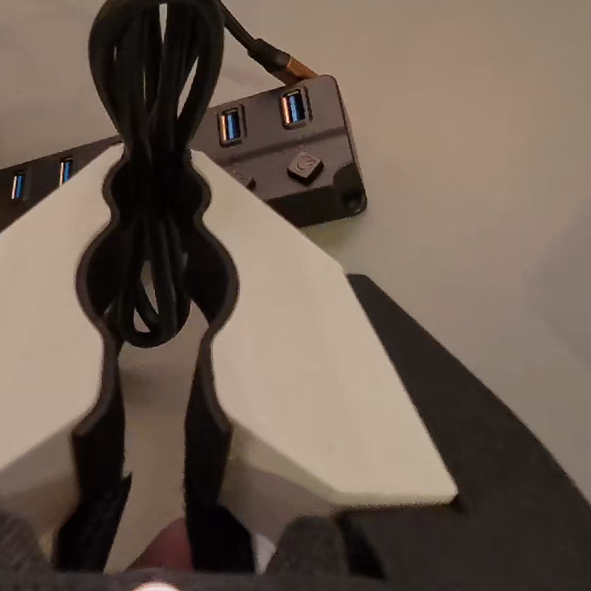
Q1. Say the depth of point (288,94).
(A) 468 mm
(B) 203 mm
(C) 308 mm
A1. B

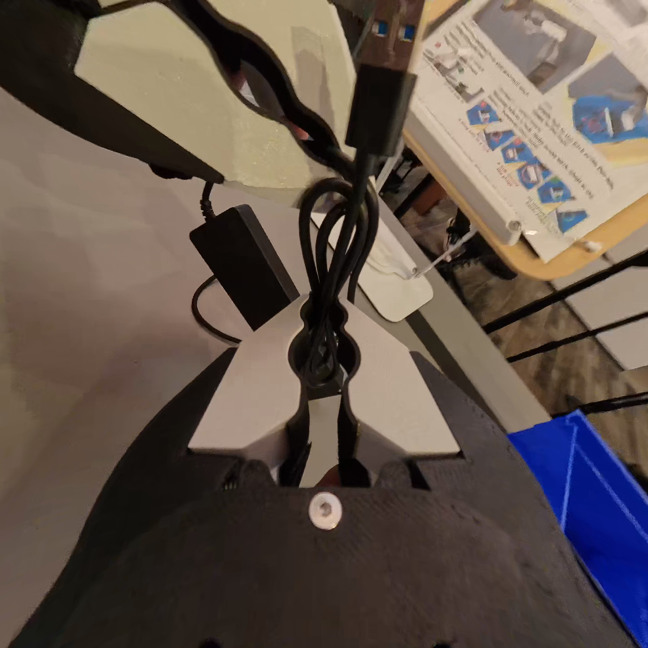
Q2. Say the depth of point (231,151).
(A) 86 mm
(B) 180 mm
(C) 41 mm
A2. A

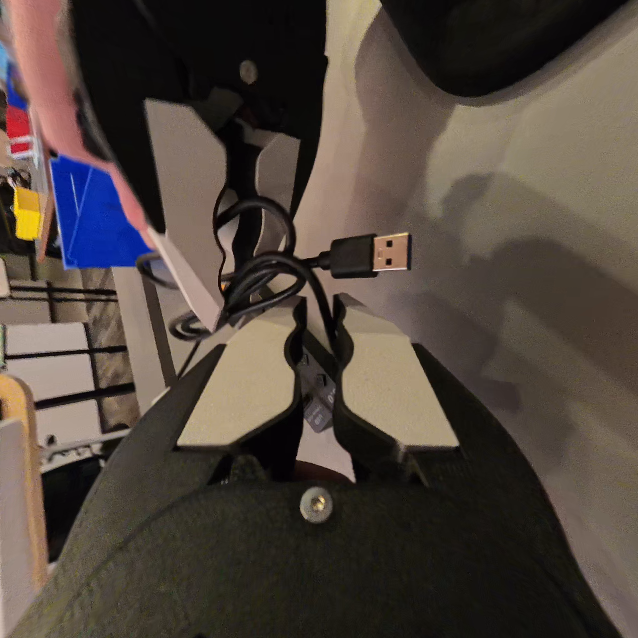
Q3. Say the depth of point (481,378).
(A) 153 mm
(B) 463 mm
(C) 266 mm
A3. A

